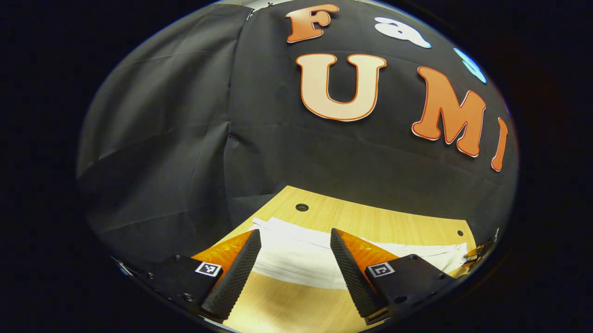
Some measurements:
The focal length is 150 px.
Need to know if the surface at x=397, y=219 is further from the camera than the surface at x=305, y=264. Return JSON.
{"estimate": true}
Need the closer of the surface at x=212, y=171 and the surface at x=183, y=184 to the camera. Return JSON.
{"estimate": "surface at x=183, y=184"}
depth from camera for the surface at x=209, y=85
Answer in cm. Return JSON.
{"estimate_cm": 46.6}
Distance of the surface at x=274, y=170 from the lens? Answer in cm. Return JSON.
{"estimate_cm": 76.0}
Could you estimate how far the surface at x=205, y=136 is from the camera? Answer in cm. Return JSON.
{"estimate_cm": 56.0}
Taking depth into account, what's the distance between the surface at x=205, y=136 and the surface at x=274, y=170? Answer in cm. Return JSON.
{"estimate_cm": 39.3}
